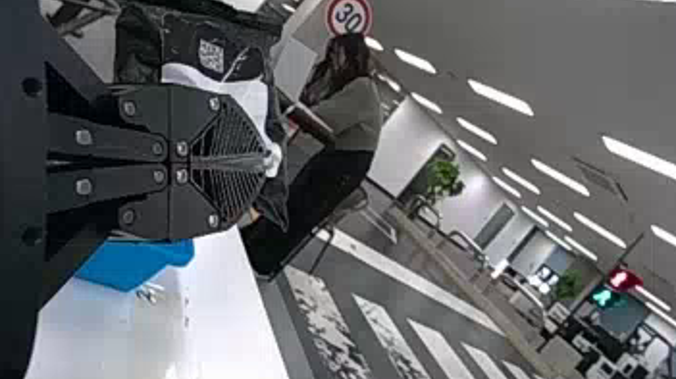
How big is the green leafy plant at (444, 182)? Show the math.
Real size ≈ 61.6 cm
Edge pixels: (444, 160), (444, 197)
Size in the image = 197 - 160 = 37 px
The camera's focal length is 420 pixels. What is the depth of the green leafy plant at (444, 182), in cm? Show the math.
Depth = focal length · real size / size in the image = 420 · 61.6 / 37 = 699.2 cm
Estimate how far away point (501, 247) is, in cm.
692.7
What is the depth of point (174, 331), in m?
0.467
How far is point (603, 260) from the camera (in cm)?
685.6
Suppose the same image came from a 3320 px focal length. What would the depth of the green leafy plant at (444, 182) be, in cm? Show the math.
Depth = focal length · real size / size in the image = 3320 · 61.6 / 37 = 5527.4 cm
